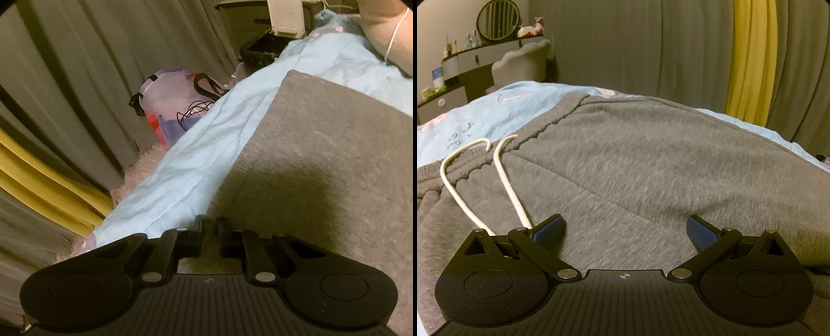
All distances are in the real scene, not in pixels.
* **dist the spot at 205,186 to the spot at 106,194:** 0.80m
* **depth of the spot at 264,100:** 0.15m
* **depth reading for the spot at 52,105:** 0.45m
* **distance camera to the spot at 106,194:** 0.78m
* **the spot at 205,186 or the spot at 248,85 nearer camera:** The spot at 205,186
* **the spot at 121,296 z-depth:** 0.04m
* **the spot at 192,166 camera distance:** 0.15m
